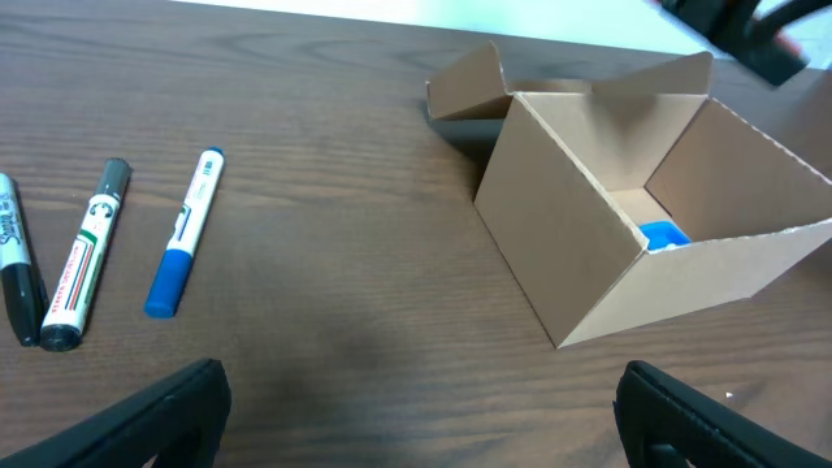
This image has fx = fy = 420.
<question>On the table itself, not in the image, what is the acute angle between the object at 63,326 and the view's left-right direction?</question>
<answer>About 77°.</answer>
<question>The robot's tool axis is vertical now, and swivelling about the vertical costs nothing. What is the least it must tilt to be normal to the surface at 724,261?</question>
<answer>About 88°.</answer>
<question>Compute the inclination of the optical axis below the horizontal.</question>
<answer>About 46°.</answer>
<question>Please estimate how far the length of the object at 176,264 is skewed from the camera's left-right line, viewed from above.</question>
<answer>About 85°.</answer>
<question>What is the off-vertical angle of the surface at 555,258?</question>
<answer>About 1°.</answer>
